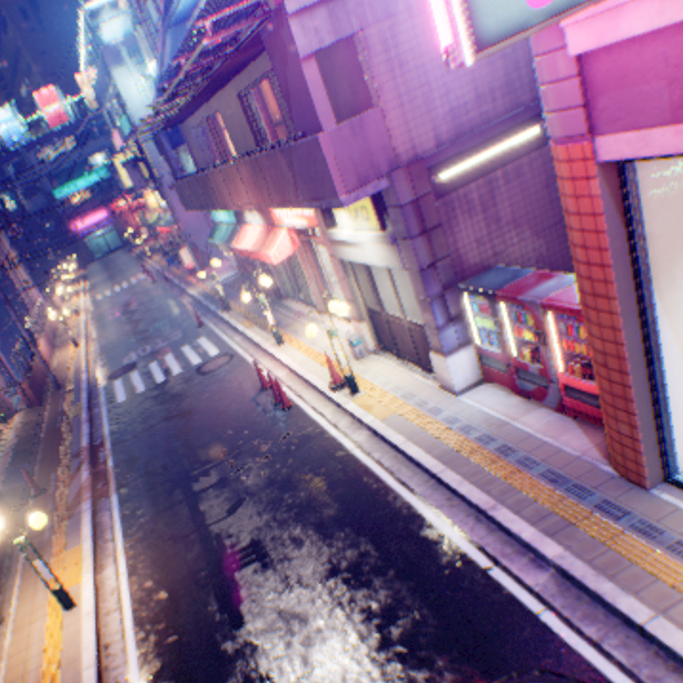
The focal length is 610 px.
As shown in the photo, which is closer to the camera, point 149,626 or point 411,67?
point 149,626

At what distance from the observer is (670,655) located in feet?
20.2

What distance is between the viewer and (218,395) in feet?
58.7

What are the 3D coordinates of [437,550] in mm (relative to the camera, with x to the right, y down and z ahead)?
(1382, 3093, 8761)

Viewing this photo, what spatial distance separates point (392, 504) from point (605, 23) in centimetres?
696

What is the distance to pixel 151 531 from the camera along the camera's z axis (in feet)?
39.3

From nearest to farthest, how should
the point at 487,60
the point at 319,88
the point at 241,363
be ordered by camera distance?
the point at 319,88, the point at 487,60, the point at 241,363

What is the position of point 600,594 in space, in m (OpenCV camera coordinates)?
(2.92, 2.92, 6.96)

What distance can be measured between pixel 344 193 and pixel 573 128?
15.2ft

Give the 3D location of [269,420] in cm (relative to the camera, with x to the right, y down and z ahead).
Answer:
(-183, 204, 1498)

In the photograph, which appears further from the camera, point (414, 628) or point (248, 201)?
point (248, 201)

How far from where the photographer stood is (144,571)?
1070 cm

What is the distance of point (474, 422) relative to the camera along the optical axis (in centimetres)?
1129

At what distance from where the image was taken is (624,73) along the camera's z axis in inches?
245

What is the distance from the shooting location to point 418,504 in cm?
992

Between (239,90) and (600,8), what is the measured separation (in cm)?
1322

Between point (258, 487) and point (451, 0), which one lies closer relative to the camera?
point (451, 0)

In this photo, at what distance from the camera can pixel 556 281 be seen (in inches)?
407

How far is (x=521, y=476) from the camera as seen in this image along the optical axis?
9408 millimetres

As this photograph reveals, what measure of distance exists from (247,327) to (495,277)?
12.9 m

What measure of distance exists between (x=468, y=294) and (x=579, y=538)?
5.05 meters

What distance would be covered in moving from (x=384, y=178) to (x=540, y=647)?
7773 mm

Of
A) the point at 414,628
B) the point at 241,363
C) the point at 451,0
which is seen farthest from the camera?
the point at 241,363
